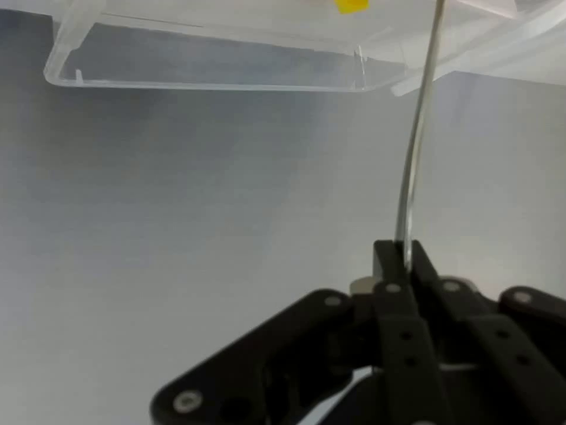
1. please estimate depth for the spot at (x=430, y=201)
Its depth is about 80.9 centimetres.
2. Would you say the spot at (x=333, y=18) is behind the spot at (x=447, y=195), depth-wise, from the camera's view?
No
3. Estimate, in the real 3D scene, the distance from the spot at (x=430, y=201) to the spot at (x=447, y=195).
approx 5.8 centimetres
